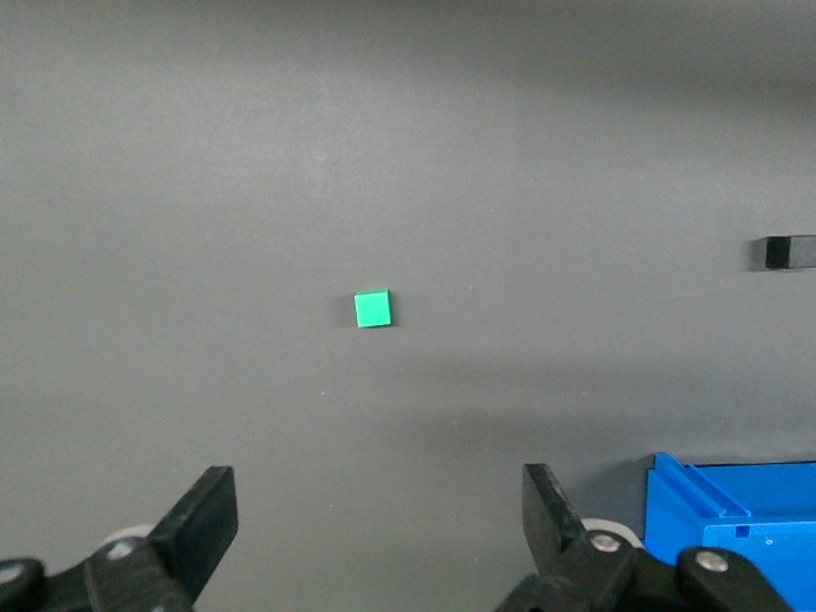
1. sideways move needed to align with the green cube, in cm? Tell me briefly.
3.4 cm left, more or less.
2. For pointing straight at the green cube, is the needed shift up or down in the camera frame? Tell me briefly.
Up.
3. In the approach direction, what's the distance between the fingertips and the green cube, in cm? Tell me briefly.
Close to 39.3 cm.
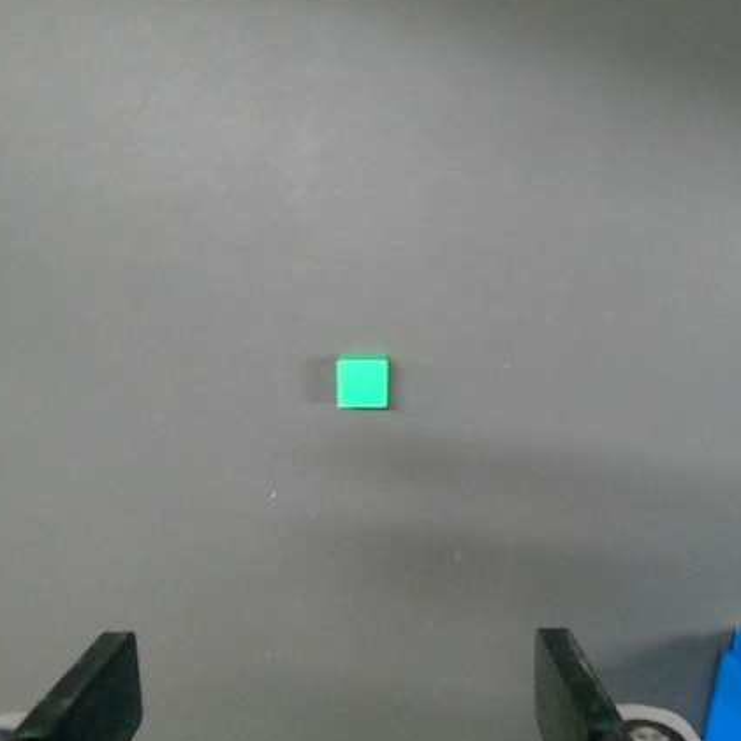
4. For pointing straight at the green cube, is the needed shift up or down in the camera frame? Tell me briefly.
Up.
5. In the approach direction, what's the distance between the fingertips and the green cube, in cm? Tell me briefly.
Close to 35.6 cm.
